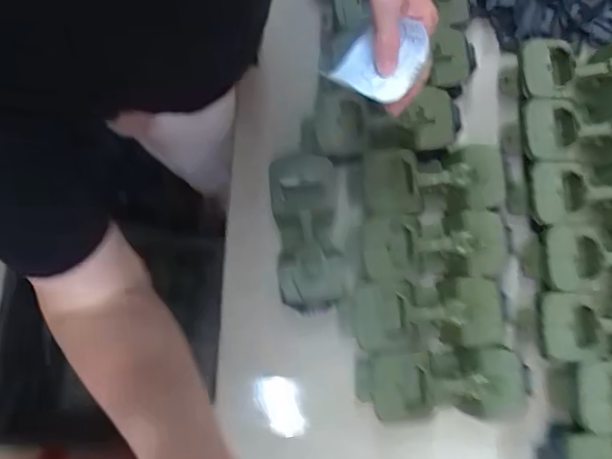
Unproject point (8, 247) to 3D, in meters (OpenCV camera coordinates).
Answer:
(-0.201, 0.012, 0.341)

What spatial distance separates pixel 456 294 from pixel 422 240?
2.85 inches

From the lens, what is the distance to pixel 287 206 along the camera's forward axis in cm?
59.8

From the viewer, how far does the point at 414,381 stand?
573 millimetres

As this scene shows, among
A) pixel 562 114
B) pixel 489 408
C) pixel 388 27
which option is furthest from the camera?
pixel 562 114

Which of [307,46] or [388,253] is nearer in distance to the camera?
[388,253]

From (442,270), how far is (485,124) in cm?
22.0

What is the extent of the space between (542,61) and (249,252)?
1.432 feet

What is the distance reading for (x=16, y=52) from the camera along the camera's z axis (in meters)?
0.369

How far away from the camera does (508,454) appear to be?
0.616 m

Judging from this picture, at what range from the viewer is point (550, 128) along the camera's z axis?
0.616m

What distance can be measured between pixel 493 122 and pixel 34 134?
1.837ft

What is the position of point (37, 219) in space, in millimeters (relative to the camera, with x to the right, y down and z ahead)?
(-194, -7, 366)

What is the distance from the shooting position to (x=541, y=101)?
24.25 inches

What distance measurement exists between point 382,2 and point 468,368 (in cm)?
40.1

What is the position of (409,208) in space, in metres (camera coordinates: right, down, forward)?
(0.129, -0.026, 0.633)

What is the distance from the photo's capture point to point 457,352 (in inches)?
23.55

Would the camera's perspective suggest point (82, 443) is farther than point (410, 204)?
Yes

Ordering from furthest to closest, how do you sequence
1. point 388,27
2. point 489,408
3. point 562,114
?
1. point 562,114
2. point 489,408
3. point 388,27

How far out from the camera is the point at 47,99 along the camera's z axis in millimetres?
392

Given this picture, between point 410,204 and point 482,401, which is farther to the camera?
point 410,204

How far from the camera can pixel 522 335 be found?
0.632 metres

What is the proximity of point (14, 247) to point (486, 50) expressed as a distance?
0.619 metres
